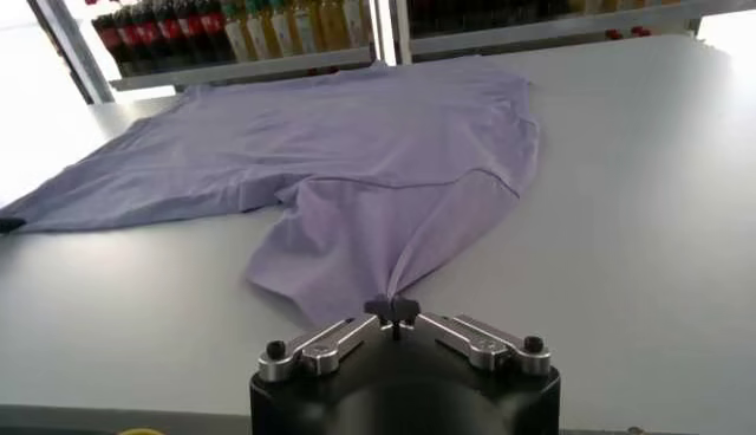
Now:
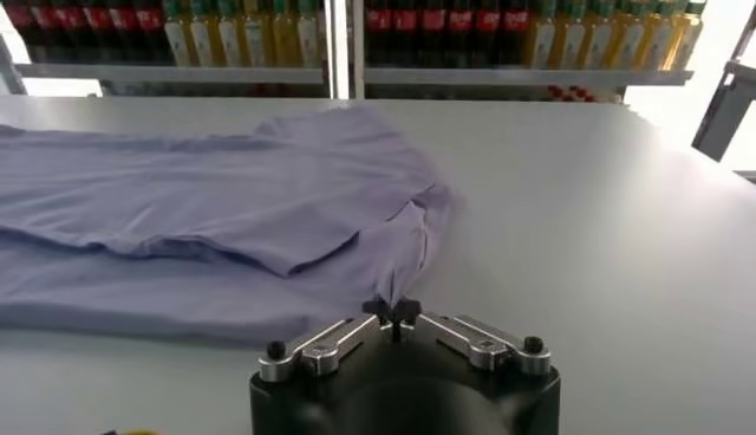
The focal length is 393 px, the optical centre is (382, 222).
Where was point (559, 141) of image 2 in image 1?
[606, 79]
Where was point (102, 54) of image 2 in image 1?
[175, 61]
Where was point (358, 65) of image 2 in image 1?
[404, 38]
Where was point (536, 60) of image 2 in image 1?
[590, 5]
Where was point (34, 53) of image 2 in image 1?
[123, 69]
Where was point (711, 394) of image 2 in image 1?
[745, 282]
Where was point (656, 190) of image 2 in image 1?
[710, 113]
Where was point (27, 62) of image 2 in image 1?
[119, 77]
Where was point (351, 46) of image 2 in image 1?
[395, 22]
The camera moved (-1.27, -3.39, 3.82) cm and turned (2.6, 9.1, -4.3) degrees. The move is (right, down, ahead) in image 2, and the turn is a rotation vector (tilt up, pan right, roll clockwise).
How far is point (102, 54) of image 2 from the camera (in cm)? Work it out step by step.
Match in image 1: (175, 61)
Lens distortion: small
Without the rotation = (175, 61) rotated by (-2.6, -9.1, 4.3) degrees = (106, 48)
Shift in y = 48 - 54 = -6 px, too small to triangulate
Depth ≈ 108.9 cm
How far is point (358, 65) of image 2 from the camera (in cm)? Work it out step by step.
Match in image 1: (404, 38)
Lens distortion: small
Without the rotation = (404, 38) rotated by (-2.6, -9.1, 4.3) degrees = (355, 59)
Shift in y = 59 - 65 = -6 px, too small to triangulate
Depth ≈ 101.9 cm
